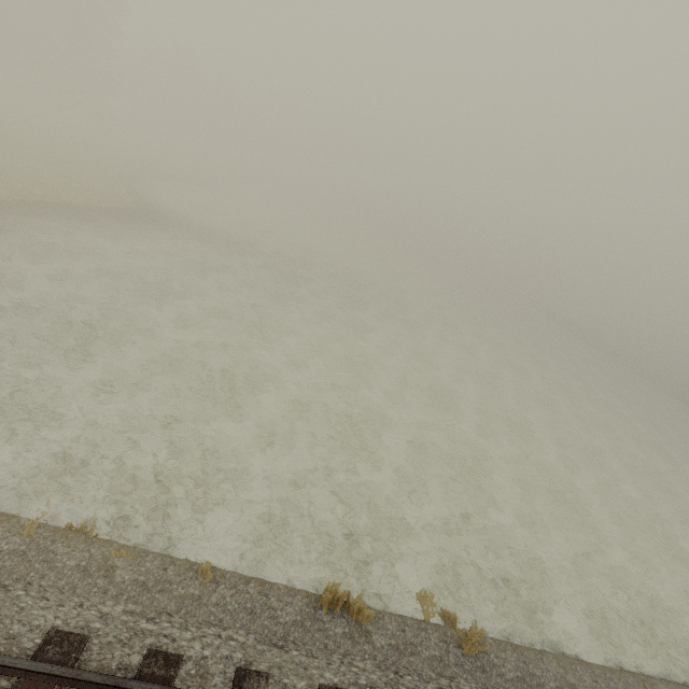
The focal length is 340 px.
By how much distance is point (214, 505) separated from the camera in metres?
9.08

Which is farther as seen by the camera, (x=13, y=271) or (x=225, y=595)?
(x=13, y=271)

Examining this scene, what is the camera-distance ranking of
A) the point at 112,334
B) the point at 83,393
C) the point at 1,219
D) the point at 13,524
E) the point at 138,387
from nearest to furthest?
the point at 13,524
the point at 83,393
the point at 138,387
the point at 112,334
the point at 1,219

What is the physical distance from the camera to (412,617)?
8.29 meters

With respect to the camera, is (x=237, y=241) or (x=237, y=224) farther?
(x=237, y=224)

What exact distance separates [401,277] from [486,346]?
16621 mm

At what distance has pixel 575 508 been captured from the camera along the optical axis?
15727 millimetres

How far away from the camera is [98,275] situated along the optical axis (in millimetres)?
15742

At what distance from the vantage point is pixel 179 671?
5250mm

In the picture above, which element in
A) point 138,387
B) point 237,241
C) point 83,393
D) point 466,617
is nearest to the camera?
point 466,617

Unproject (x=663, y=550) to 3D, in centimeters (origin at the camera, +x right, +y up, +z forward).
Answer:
(1454, -939, 1569)

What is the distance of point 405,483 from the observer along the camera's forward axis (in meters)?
12.7

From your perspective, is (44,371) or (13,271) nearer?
(44,371)

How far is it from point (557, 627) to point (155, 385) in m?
14.5

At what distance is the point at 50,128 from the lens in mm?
33750

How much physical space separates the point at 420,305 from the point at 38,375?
3086 cm

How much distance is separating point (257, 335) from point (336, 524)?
10074 millimetres

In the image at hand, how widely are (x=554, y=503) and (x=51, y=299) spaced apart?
2244cm

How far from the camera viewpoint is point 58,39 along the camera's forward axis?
31.1m

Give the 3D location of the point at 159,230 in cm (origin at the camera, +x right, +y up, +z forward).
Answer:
(-1247, 767, 2327)
